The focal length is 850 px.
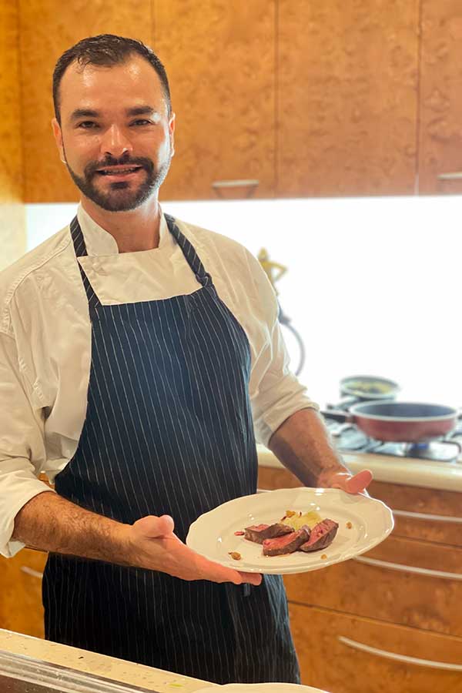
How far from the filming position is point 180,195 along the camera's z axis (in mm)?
2650

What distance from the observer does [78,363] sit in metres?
1.47

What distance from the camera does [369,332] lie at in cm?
287

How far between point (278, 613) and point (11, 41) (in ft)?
6.98

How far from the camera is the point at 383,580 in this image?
7.21ft

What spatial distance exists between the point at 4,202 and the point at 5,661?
83.6 inches

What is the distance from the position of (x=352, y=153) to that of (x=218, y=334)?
101 centimetres

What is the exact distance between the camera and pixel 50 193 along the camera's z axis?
114 inches

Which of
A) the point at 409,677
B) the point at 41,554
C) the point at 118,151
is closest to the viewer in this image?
the point at 118,151

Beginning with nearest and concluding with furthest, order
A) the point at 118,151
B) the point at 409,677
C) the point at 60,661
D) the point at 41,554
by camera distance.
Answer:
the point at 60,661
the point at 118,151
the point at 409,677
the point at 41,554

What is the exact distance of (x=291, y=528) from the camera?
133 cm

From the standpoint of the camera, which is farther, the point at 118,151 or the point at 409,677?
the point at 409,677

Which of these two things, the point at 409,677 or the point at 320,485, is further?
the point at 409,677

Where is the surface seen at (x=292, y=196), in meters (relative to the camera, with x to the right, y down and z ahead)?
(0.18, -0.44, 2.47)

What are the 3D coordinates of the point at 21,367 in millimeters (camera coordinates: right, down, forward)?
(-356, 36, 1446)

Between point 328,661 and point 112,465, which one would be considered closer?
point 112,465

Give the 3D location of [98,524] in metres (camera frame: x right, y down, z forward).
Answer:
(-0.20, 0.27, 1.28)

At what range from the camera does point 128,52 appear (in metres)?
1.49

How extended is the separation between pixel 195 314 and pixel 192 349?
0.24 ft

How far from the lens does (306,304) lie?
2.95 metres

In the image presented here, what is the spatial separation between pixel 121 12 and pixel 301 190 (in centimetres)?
83

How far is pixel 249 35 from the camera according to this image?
2461 mm

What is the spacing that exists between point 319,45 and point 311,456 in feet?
4.19
